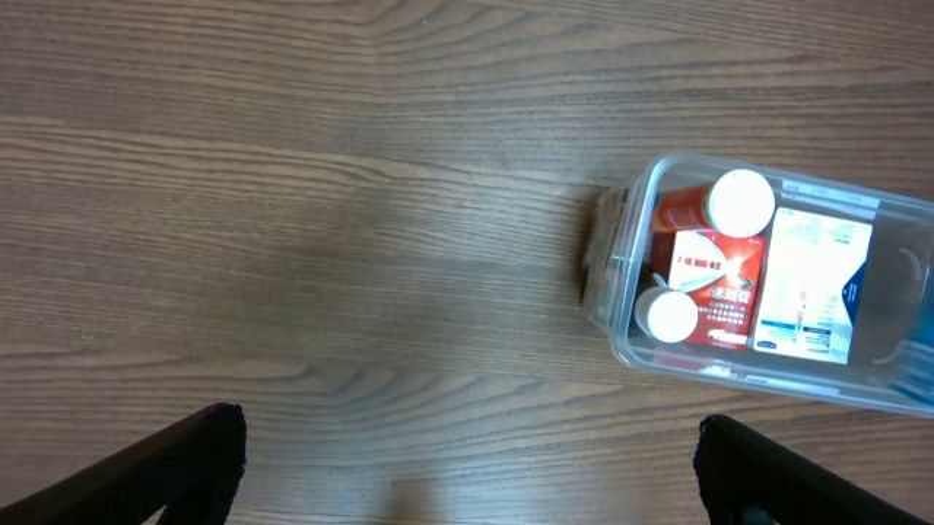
If you want to line up with the container at pixel (854, 384), is it a left or a right move? Use a full sentence.
To bring the tool in line with the container at pixel (854, 384), nudge it right.
What is the remaining forward travel for the fingers to reach the container at pixel (854, 384)? Use a full sentence.
The forward offset of the container at pixel (854, 384) from the gripper's fingertips along the gripper's axis is 19.0 cm.
